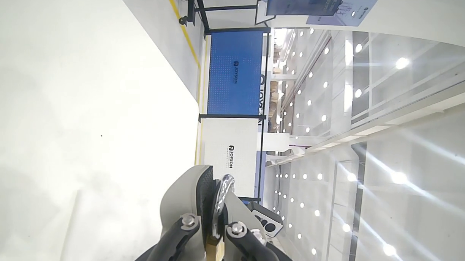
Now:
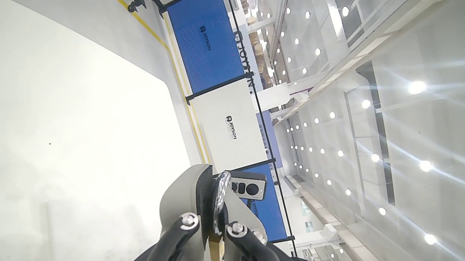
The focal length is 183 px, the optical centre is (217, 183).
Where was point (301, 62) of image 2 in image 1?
[307, 121]
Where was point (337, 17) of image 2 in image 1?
[350, 95]
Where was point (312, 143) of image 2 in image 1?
[295, 194]
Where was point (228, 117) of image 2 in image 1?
[231, 146]
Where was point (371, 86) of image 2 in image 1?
[360, 163]
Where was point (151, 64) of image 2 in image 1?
[179, 74]
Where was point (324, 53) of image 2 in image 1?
[328, 121]
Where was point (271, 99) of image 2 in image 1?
[271, 143]
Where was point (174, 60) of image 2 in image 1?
[201, 78]
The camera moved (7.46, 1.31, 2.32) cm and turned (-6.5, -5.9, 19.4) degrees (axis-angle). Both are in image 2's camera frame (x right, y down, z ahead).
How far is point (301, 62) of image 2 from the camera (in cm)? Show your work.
Match in image 1: (307, 121)
Lens distortion: too large to triangulate
Estimated depth ≈ 549.8 cm
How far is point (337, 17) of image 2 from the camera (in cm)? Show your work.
Match in image 1: (350, 95)
Lens distortion: too large to triangulate
Estimated depth ≈ 385.7 cm
